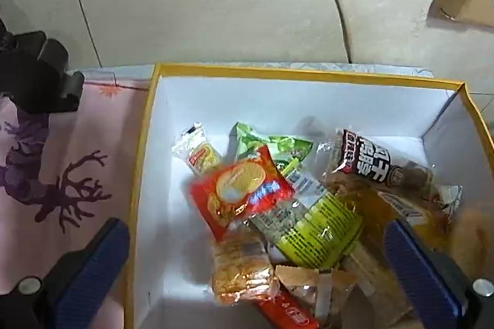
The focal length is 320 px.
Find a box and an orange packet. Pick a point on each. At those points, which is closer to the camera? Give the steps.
Box: pixel (425, 119), depth ≈ 34.6 cm
Orange packet: pixel (248, 187), depth ≈ 26.4 cm
Compare the depths: 26.4 < 34.6
Answer: orange packet
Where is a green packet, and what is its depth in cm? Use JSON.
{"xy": [282, 149], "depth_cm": 34.9}
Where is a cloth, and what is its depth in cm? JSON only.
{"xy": [36, 184], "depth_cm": 31.2}
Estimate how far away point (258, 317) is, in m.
0.262
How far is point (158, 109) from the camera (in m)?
0.272
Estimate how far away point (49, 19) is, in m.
0.340
